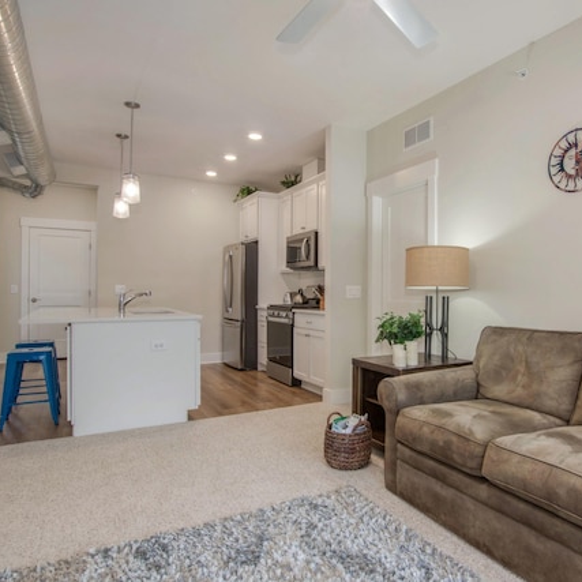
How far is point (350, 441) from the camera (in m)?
2.79
